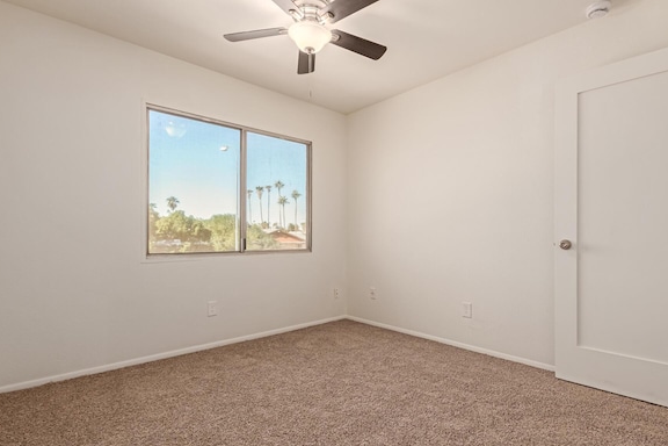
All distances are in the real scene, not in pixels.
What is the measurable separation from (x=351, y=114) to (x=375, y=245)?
5.13 ft

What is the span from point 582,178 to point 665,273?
0.71m

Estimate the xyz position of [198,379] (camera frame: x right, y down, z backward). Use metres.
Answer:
(-0.91, 1.06, -2.51)

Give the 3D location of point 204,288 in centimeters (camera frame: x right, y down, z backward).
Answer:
(-111, 57, -320)

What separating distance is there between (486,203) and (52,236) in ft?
10.4

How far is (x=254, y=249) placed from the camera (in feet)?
11.9

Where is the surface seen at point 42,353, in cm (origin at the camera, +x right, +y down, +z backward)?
(-189, 85, -243)

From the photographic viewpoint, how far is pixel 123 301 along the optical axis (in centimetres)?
277

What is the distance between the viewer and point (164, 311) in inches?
117

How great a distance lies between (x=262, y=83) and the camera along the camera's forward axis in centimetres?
353

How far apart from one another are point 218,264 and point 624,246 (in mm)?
3010

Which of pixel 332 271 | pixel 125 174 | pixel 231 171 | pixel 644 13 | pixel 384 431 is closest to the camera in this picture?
pixel 384 431

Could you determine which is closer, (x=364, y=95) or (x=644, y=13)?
(x=644, y=13)

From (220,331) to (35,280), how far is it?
139cm

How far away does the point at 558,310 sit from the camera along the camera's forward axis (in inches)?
96.5

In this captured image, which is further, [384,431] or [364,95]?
[364,95]

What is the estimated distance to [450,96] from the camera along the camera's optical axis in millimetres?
3288

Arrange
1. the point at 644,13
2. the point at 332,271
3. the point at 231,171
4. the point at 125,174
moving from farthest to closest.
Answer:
1. the point at 332,271
2. the point at 231,171
3. the point at 125,174
4. the point at 644,13

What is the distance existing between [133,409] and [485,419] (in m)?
1.91

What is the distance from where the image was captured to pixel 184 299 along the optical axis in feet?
10.1

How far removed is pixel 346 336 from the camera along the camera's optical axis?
11.6 feet

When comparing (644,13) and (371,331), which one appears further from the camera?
(371,331)

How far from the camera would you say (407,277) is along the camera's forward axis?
11.9 feet
